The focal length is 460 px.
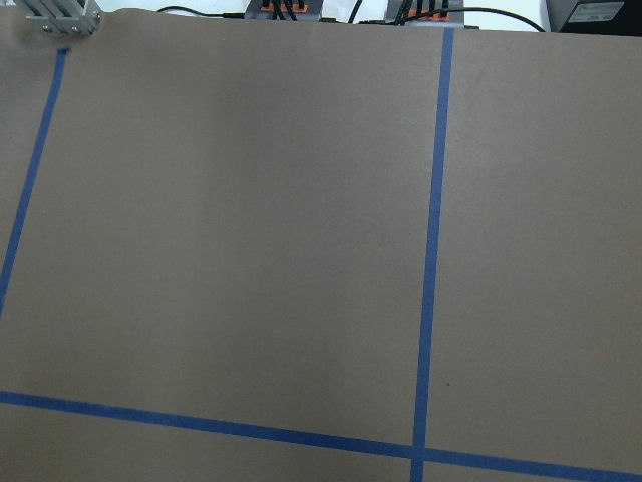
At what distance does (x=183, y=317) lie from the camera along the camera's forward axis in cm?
41.8

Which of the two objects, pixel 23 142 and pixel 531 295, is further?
pixel 23 142

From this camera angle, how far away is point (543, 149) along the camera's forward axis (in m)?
0.430

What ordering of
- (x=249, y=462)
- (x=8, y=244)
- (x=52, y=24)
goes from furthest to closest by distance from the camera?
(x=52, y=24)
(x=8, y=244)
(x=249, y=462)

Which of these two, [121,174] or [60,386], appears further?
[121,174]

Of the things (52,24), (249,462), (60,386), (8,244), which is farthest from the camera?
(52,24)

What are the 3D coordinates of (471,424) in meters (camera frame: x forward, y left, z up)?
(0.380, -0.124, -0.152)

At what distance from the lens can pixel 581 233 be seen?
16.13 inches

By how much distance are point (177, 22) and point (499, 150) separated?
14.05 inches

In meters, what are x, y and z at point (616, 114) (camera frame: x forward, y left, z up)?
(0.432, -0.277, 0.116)

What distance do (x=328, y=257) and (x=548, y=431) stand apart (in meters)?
0.230

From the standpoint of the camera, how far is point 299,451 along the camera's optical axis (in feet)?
1.262

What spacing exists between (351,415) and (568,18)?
0.486 metres

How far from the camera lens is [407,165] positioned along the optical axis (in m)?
0.436

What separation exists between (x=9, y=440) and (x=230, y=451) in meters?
0.197

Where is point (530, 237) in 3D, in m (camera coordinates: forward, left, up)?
(0.412, -0.186, 0.002)

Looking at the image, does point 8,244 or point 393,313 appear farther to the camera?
point 8,244

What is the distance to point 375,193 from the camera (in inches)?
17.01

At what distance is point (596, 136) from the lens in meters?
0.429

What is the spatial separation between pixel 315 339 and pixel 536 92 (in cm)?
31.3

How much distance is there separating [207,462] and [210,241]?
0.191 m

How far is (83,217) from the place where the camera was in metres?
0.448

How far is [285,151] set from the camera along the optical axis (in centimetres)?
44.9
